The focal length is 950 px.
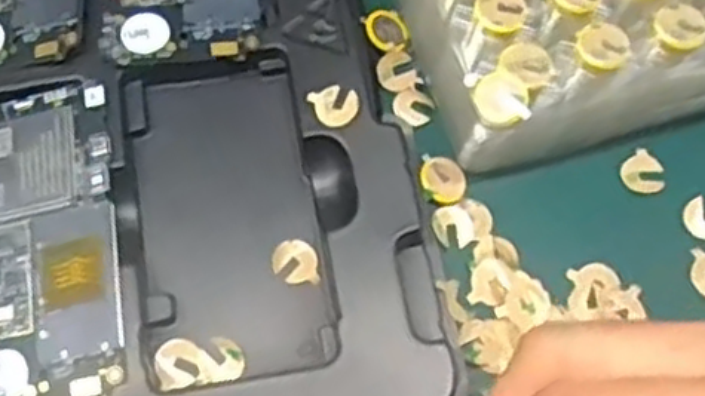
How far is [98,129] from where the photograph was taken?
0.374 meters

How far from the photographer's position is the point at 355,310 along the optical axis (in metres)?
0.358

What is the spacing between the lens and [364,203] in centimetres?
37.0

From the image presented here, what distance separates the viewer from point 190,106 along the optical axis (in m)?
0.395

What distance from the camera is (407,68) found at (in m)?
0.414

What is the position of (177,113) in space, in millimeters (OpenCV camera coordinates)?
(-73, -35, 393)

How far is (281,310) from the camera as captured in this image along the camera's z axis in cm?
37.0

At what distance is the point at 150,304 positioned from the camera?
365 mm

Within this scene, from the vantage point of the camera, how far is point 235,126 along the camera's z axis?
0.392 m

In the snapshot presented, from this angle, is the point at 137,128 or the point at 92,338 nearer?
the point at 92,338

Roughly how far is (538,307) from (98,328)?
0.167 m

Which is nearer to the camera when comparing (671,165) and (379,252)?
(379,252)

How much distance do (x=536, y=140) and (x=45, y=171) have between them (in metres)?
0.194

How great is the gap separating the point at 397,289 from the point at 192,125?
4.33 inches

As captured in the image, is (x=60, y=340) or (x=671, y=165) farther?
(x=671, y=165)

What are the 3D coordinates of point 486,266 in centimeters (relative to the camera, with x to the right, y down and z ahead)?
(5.2, 2.7, 38.5)

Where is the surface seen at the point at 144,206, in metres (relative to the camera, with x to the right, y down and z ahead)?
(-0.084, 0.004, 0.381)

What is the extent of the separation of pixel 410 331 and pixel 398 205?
0.048m

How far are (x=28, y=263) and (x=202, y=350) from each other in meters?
0.075

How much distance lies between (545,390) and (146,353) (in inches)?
6.47

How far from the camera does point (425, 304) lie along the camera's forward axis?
36.9 cm
